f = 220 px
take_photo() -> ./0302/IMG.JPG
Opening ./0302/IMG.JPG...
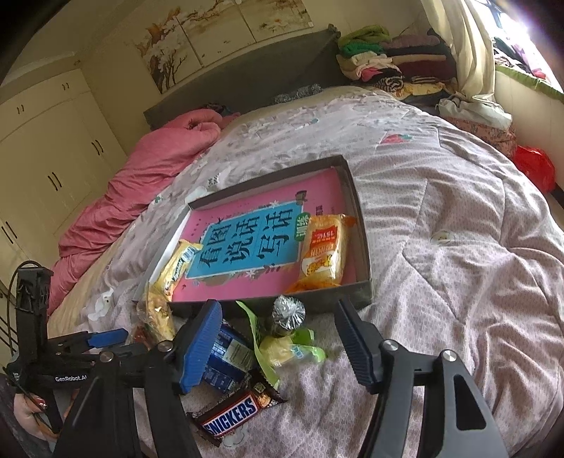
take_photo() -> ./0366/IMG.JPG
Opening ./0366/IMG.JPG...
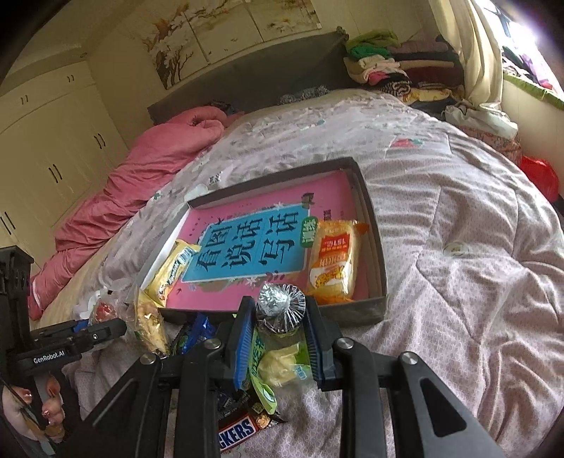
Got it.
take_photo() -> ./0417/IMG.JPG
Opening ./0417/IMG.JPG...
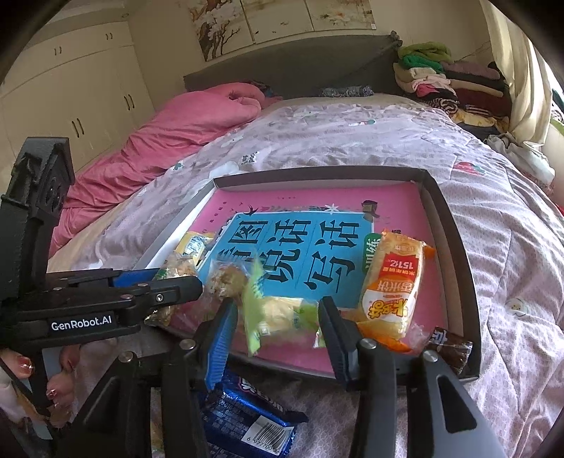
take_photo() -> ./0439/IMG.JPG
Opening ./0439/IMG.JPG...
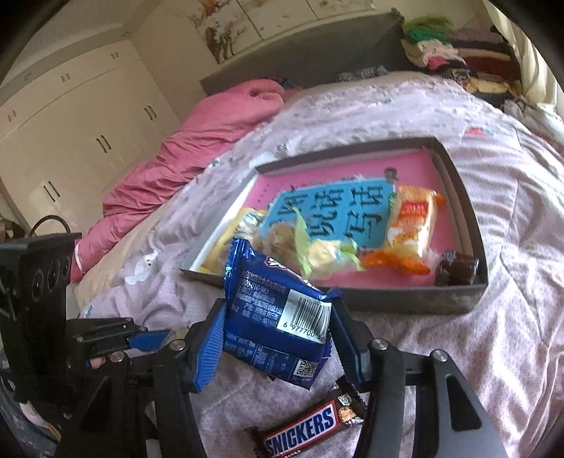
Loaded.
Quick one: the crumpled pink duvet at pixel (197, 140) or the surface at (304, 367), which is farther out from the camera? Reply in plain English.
The crumpled pink duvet at pixel (197, 140) sits farther back.
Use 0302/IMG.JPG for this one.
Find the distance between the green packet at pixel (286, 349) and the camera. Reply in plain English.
Somewhere near 15.9 centimetres.
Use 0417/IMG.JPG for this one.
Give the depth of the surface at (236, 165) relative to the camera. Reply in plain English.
Roughly 40.5 centimetres from the viewpoint.
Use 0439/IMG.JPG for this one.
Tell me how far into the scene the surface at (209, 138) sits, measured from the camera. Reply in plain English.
It's roughly 70.7 centimetres from the lens.
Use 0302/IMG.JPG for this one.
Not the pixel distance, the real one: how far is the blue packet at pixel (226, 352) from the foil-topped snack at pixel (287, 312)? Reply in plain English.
Just about 6.7 centimetres.
